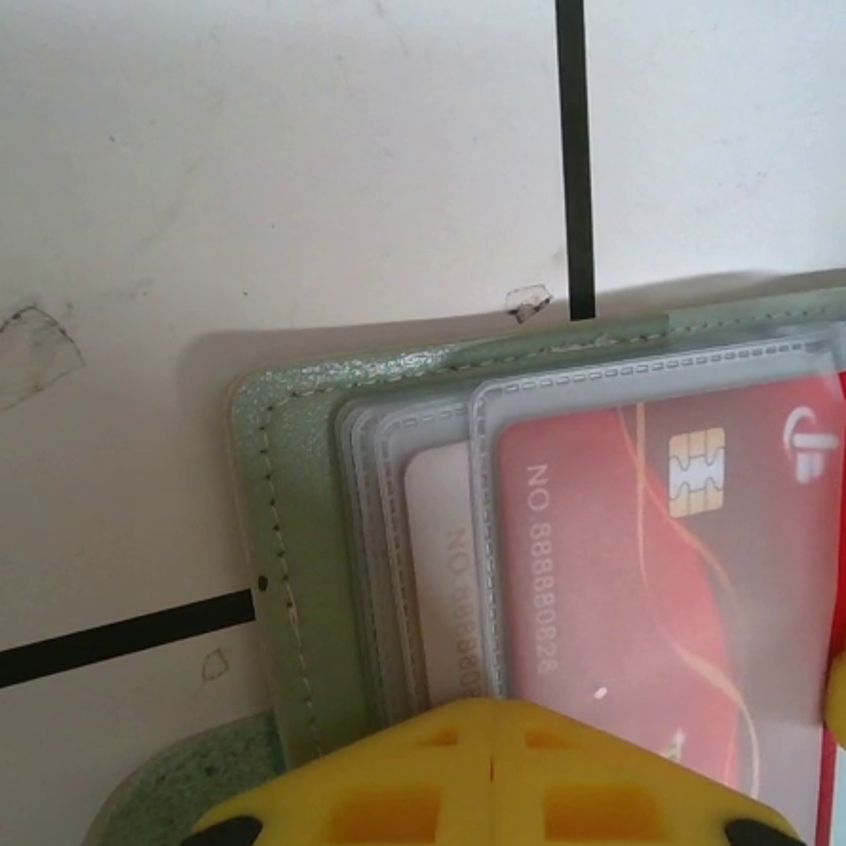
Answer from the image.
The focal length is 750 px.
Question: In a mirror-image copy of this picture, where would the pale whitish card located at (443, 552) be relative to the red chip card located at (675, 571): left or right?
Answer: Right

Question: For someone standing opposite the camera and facing it, is the pale whitish card located at (443, 552) to their left or right of the red chip card located at (675, 571)?
Answer: Right

